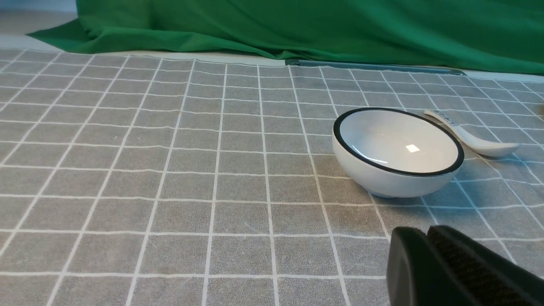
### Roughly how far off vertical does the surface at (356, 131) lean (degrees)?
41

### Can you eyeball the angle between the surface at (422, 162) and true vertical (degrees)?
54

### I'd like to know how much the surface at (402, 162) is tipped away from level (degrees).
15

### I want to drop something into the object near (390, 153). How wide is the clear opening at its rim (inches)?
4.1

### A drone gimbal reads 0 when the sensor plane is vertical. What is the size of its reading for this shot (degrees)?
34

